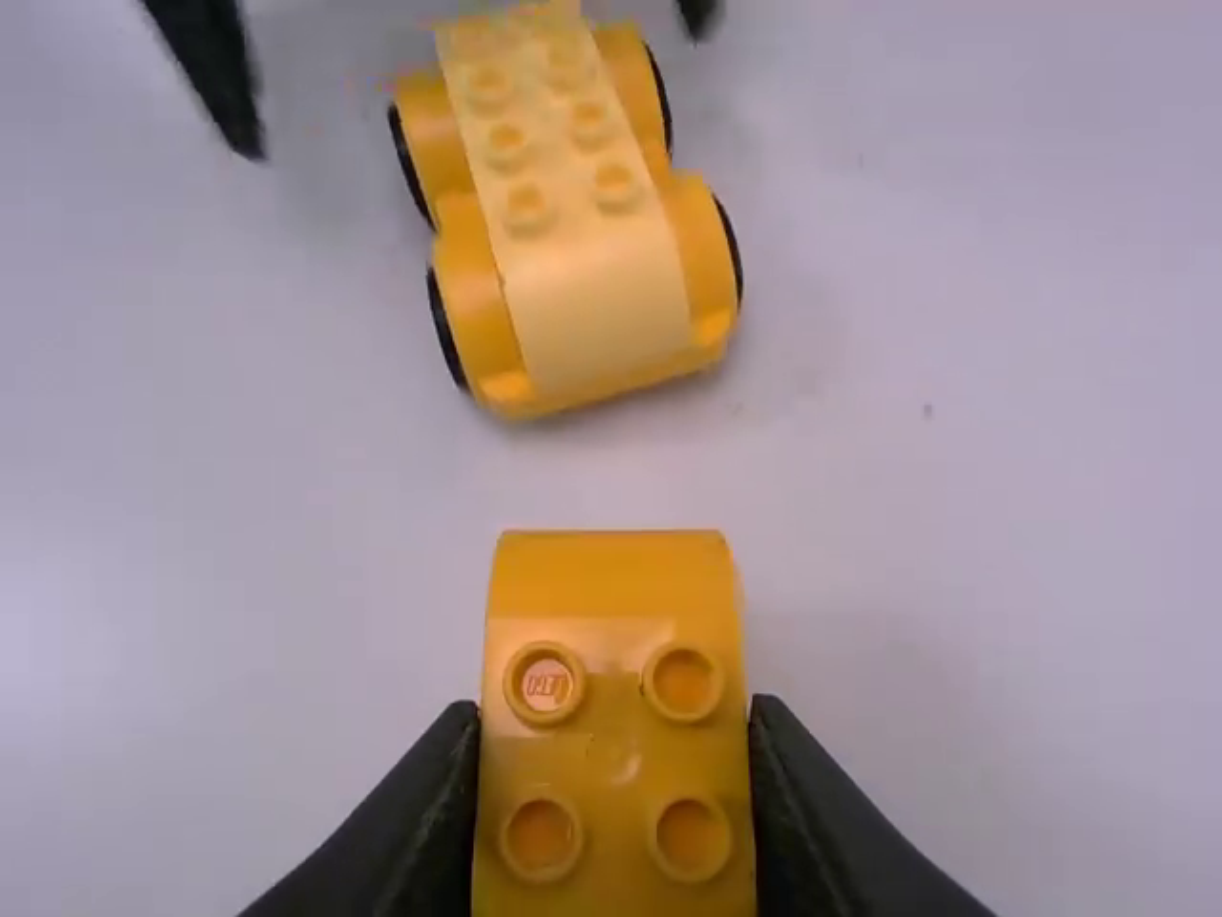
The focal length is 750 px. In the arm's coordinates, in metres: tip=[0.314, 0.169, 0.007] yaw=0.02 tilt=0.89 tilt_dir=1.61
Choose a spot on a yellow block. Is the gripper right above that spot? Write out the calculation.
Yellow block: pixel (613, 749)
Where the gripper would land: (618, 742)
Gap right in the picture ≈ 0.000 m
Gap up in the picture ≈ -0.001 m
Picture right, in the arm's axes = (cos(yaw), sin(yaw)) = (cos(0.02), sin(0.02)) = (1.000, 0.020)
Picture up, in the arm's axes = (-sin(yaw), cos(yaw)) = (-0.020, 1.000)
Move = gap right * picture right + gap up * picture up = 0.000 * (1.000, 0.020) + (-0.001) * (-0.020, 1.000) = (0.000, -0.001) m
Target = tip + move = (0.314, 0.169) + (0.000, -0.001) = (0.314, 0.168) m
Distance to move = sqrt(0.000^2 + (-0.001)^2) = 0.001 m
Lined up (within 0.02 m)? 0.001 < 0.02, so yes
